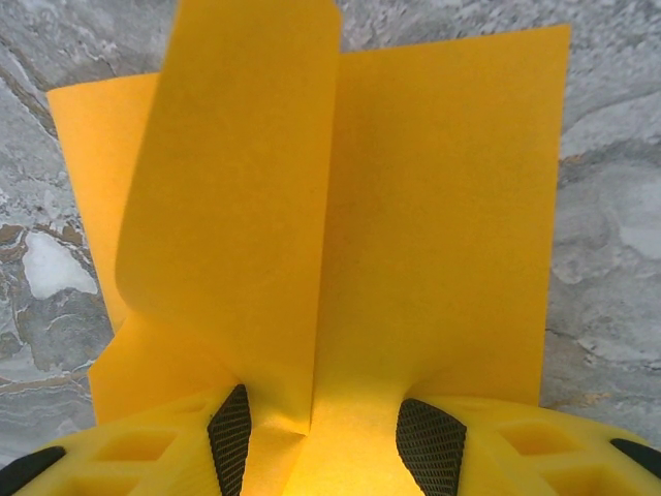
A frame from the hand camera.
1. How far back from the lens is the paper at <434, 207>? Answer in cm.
I'd say 7.0 cm.
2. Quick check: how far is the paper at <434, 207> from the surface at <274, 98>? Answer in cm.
Roughly 3.3 cm.
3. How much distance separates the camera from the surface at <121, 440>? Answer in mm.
It's about 70 mm away.
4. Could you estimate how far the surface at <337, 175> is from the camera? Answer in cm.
Estimated at 7.2 cm.
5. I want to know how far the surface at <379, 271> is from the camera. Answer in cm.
I'd say 7.6 cm.
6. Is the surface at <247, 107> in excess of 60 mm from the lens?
yes
